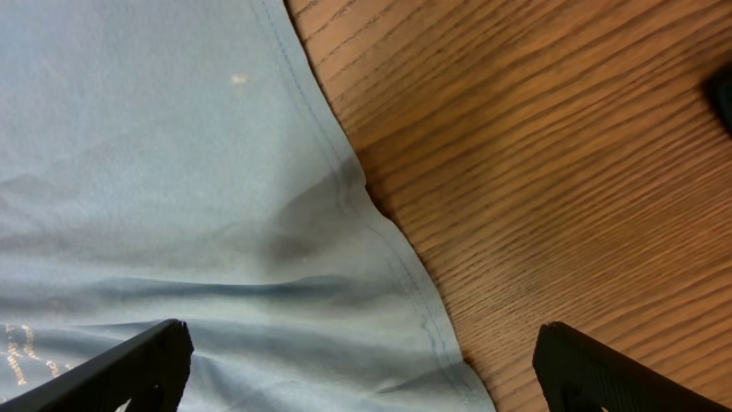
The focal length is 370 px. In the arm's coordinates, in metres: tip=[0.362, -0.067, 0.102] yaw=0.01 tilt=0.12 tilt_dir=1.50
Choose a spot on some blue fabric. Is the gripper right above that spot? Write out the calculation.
Blue fabric: at (189, 213)
Where the gripper would land: (362, 206)
Error right in the image ~ -0.095 m
Error up in the image ~ -0.004 m
Image right, in the arm's axes = (cos(yaw), sin(yaw)) = (cos(0.01), sin(0.01)) = (1.000, 0.010)
Image up, in the arm's axes = (-sin(yaw), cos(yaw)) = (-0.010, 1.000)
Move = error right * image right + error up * image up = -0.095 * (1.000, 0.010) + (-0.004) * (-0.010, 1.000) = (-0.095, -0.005) m
Target = tip + move = (0.362, -0.067) + (-0.095, -0.005) = (0.267, -0.072) m
Length of the move = sqrt((-0.095)**2 + (-0.005)**2) = 0.095 m
Lined up (within 0.02 m)? 0.095 >= 0.02, so no
